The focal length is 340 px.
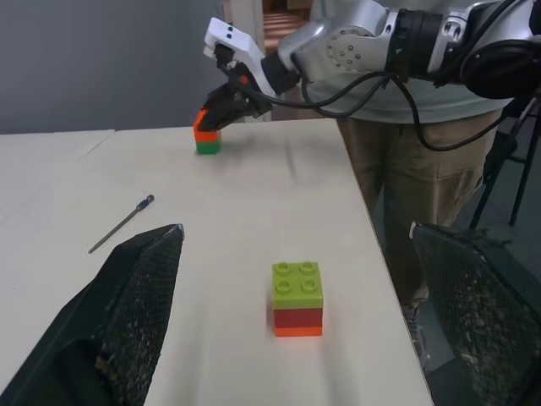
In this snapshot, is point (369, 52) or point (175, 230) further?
point (369, 52)

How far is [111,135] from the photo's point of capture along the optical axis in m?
0.596

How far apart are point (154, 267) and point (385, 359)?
178mm

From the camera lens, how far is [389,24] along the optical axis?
31.6 centimetres

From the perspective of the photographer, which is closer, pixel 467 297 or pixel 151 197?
pixel 467 297

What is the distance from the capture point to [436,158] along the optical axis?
618 mm

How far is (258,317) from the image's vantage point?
0.237 meters

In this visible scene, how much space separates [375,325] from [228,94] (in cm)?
30.0

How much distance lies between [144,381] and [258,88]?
0.361 metres

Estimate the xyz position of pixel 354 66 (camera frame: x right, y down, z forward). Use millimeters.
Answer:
(88, -147, 352)

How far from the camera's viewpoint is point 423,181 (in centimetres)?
65.8

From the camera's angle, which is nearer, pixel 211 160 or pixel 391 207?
pixel 211 160

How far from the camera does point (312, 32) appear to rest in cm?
35.1

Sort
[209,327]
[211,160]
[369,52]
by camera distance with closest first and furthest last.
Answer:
1. [209,327]
2. [369,52]
3. [211,160]

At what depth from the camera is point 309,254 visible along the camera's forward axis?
29.2 cm

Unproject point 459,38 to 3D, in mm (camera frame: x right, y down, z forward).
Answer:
(170, -150, 298)

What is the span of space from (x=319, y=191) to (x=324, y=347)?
7.73 inches

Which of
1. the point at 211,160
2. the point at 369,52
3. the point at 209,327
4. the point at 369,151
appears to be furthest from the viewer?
the point at 369,151

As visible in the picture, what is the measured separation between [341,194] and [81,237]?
274mm

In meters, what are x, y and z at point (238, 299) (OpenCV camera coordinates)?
(-0.024, 0.070, 0.252)

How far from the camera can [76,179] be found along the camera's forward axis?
1.502 feet

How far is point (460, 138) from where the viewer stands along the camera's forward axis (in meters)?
0.586

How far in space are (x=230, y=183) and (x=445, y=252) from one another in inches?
13.09
